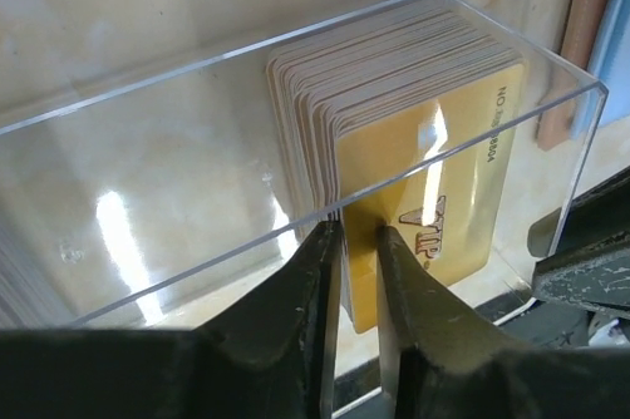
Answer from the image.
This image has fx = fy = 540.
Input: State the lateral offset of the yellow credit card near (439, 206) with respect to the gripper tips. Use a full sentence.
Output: Seen from the wrist camera, the yellow credit card near (439, 206) is offset from the fingertips by 2.4 cm to the right.
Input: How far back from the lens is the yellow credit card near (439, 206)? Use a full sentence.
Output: The depth at the yellow credit card near (439, 206) is 15.5 cm.
